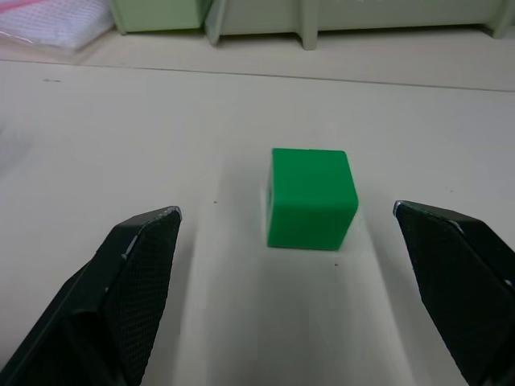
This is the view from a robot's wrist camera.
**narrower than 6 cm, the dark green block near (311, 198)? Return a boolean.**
true

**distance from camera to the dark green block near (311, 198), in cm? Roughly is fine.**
Roughly 10 cm from the viewpoint.

